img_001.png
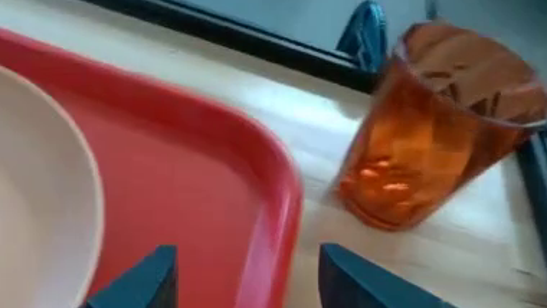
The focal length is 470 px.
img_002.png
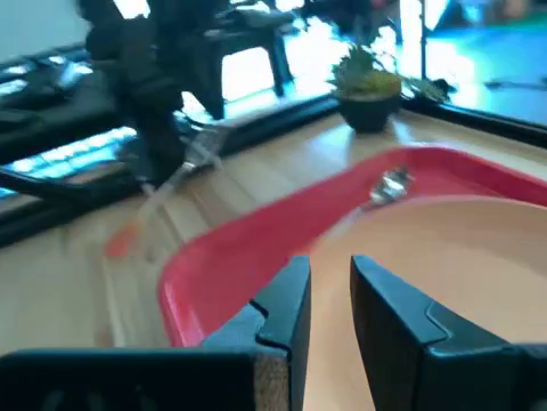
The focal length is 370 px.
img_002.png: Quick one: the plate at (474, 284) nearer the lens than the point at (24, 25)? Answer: Yes
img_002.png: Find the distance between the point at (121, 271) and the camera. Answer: 40.4 cm
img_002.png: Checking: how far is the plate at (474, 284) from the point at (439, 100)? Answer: 38.2 cm
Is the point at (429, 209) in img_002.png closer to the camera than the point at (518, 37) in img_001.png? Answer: Yes
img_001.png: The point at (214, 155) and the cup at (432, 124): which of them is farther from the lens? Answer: The point at (214, 155)
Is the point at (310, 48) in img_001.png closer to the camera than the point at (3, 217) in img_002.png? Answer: Yes
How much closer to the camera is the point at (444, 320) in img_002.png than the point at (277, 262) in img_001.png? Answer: 20.1 cm
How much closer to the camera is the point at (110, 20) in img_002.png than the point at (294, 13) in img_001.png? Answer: 179.0 cm
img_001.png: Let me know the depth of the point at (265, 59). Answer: 42.8 cm
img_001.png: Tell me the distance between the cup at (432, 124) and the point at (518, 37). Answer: 289.9 cm
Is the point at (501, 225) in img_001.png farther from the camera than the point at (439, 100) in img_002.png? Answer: No
